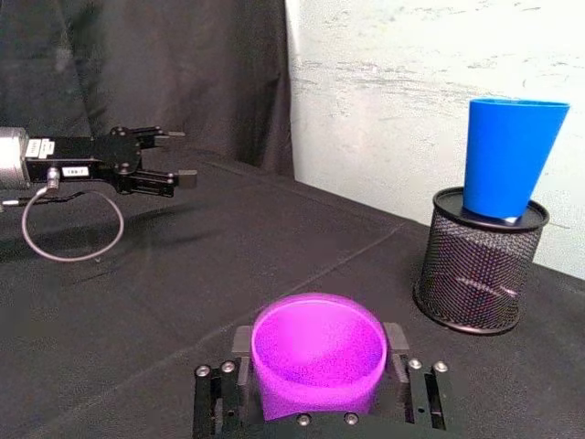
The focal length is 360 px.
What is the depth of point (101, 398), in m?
0.234
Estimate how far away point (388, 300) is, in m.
0.332
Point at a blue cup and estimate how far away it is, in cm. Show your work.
Location: (513, 133)
Endpoints: (511, 216), (519, 100)
Size in pixels = √((519 - 511)² + (216 - 100)²) = 116 px
Actual size ≈ 8.4 cm
Depth = focal length · actual size / size in pixels = 360 · 8.4 / 116 = 26.1 cm
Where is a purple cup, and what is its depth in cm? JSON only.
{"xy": [320, 347], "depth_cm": 17.1}
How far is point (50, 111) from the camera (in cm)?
69.0
